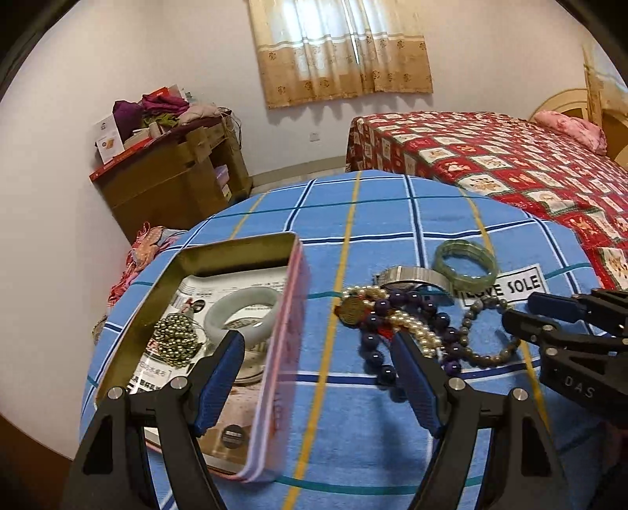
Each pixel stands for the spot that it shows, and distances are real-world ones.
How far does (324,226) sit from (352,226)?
0.113 ft

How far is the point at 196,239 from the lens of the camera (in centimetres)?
32.5

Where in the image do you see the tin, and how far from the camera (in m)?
[290,313], 0.161 m

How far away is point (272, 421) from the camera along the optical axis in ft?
0.356

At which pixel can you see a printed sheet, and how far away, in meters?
(231, 283), 0.246 meters

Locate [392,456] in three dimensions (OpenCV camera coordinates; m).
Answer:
(0.044, 0.107, 0.104)

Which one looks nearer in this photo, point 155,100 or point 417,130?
point 417,130

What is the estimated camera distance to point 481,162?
0.395 m

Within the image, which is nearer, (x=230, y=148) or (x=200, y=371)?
(x=200, y=371)

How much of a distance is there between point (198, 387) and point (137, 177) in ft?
4.150

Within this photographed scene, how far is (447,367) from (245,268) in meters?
0.210

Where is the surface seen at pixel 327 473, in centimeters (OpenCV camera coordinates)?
(0.6, 11.8, 10.4)

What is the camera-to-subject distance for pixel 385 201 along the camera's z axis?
29.7 centimetres

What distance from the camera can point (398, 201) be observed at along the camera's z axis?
0.290m

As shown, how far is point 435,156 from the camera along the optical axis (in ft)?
1.535

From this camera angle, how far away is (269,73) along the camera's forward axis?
4.670 feet

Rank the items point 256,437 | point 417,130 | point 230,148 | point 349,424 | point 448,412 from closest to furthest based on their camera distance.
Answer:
point 448,412
point 256,437
point 349,424
point 417,130
point 230,148

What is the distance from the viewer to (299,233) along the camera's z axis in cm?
28.6

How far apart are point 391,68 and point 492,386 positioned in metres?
2.246
